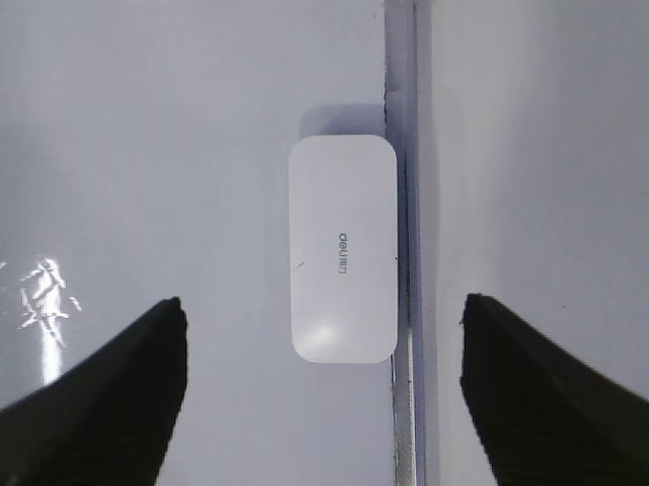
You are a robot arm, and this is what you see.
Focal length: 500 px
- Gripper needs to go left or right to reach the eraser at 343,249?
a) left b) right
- b
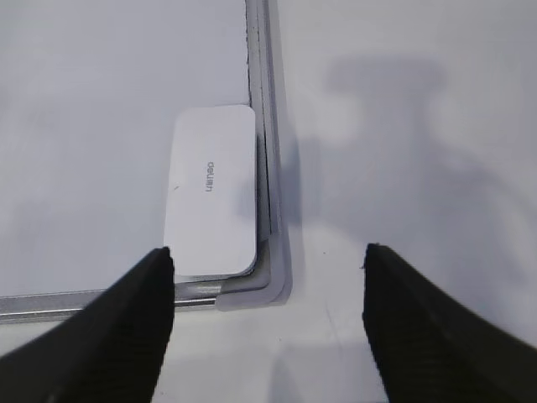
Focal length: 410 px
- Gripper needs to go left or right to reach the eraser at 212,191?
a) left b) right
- a
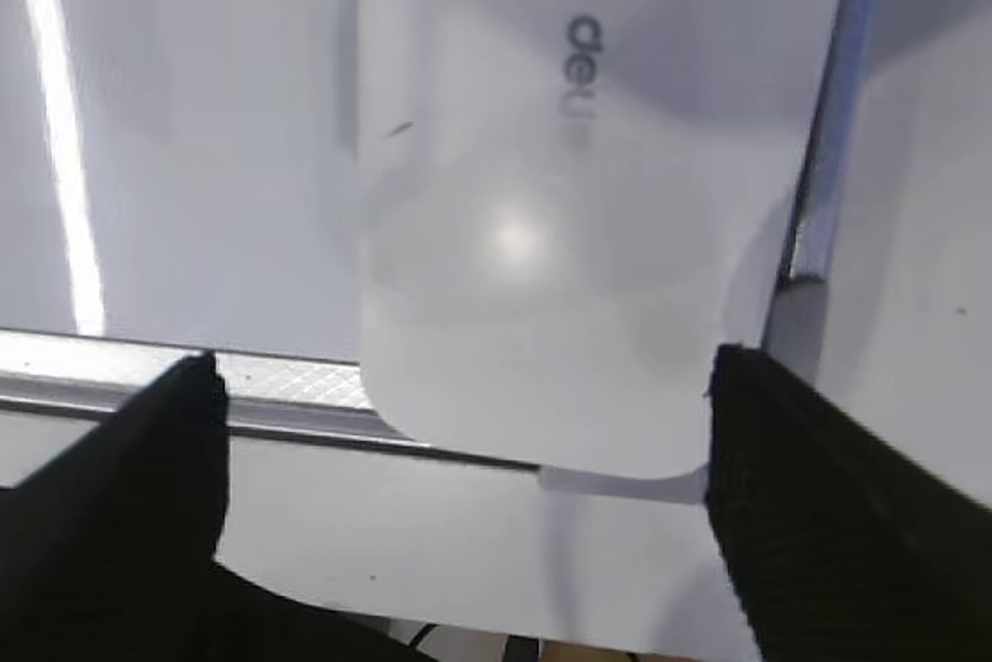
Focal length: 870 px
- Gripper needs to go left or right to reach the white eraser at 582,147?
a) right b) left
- a
